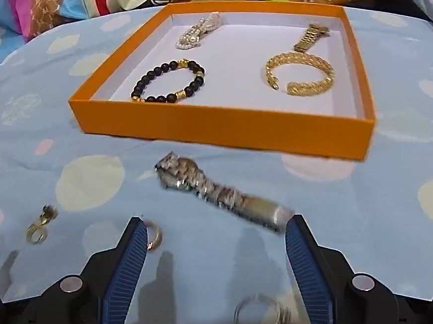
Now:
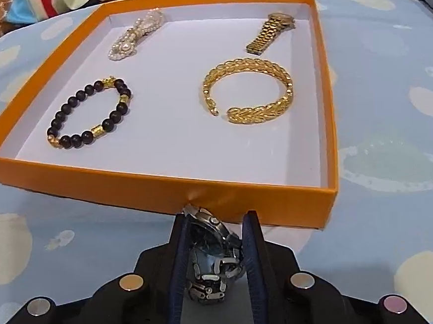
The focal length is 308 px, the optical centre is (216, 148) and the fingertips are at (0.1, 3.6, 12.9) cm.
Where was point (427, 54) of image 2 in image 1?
out of view
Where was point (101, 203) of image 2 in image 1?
[191, 141]
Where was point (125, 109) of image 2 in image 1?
[201, 81]
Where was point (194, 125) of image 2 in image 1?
[260, 95]
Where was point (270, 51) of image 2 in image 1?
[312, 50]
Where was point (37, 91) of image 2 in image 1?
[119, 63]
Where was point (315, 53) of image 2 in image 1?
[348, 51]
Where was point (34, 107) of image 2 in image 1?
[116, 75]
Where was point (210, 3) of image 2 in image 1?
[260, 12]
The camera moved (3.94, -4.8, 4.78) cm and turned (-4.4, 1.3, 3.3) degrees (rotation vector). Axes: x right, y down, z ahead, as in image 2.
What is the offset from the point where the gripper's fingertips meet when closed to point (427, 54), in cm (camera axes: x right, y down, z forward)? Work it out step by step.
Match in image 1: out of view, so can't triangulate
Estimated depth: about 20.5 cm
Right of the camera: about 17.8 cm
Down from the camera: about -8.0 cm
Offset = (right, down, depth) - fingertips = (17.8, -8.0, 20.5) - (0.1, 3.6, 12.9) = (17.7, -11.6, 7.6) cm
Is that point where the fingertips would close? no
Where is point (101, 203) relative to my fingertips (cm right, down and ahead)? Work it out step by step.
Match in image 1: (191, 141)
Lens distortion: small
With the camera's turn undone = (191, 141) rotated by (4.4, -1.3, -3.3) degrees = (183, 119)
Shift in y = 119 - 203 = -84 px
Pixels from centre = 119 - 148 = -29 px
Depth = (focal length * move down - pixels from centre * move ahead) / shift = (308 * (-4.8) - (-29) * 4.78) / (-84) = (-1478.4 - (-138.62)) / (-84) = -1339.78 / (-84) = 15.9 cm
Right of the camera: about -6.4 cm
Down from the camera: about 3.0 cm
Offset = (right, down, depth) - fingertips = (-6.4, 3.0, 15.9) - (0.1, 3.6, 12.9) = (-6.5, -0.6, 3.0) cm
Is that point where the fingertips would close? no
